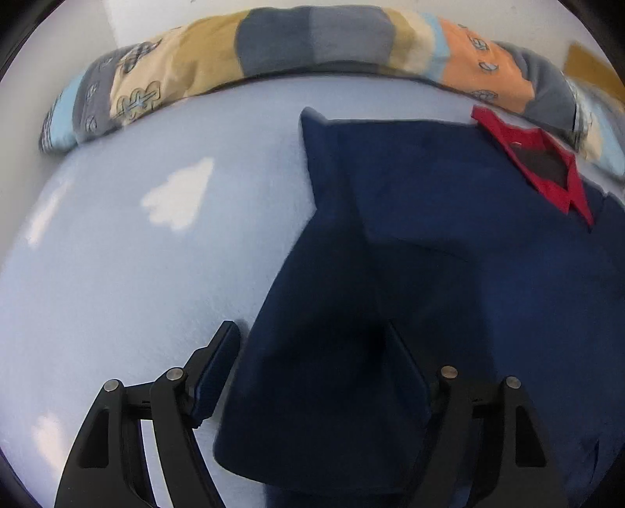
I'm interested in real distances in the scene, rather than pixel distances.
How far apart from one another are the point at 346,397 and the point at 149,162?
0.31 metres

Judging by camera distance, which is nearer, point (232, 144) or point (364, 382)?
point (364, 382)

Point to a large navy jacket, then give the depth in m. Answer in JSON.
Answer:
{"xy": [449, 235], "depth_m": 0.138}

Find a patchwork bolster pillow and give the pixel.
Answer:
[313, 43]

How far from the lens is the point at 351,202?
16.6cm

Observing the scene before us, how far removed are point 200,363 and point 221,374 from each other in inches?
0.56

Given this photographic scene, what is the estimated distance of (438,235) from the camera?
5.52 inches

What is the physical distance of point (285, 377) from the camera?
0.10m

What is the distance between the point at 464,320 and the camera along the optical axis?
0.357 ft

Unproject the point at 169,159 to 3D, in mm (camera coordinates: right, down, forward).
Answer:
(-159, -115, 220)

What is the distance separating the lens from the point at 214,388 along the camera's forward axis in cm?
7.9

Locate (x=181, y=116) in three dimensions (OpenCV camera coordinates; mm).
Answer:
(-196, -219, 278)

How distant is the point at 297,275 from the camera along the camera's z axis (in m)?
0.13

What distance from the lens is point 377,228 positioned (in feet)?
0.51

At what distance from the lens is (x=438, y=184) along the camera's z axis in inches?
6.29

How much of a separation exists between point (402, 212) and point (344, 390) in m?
0.12

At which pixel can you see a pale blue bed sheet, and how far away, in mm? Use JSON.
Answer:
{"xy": [137, 254], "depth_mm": 157}

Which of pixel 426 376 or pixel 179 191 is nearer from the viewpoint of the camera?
pixel 426 376

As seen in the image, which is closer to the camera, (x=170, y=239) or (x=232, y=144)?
(x=170, y=239)

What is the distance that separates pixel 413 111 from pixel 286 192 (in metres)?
0.20
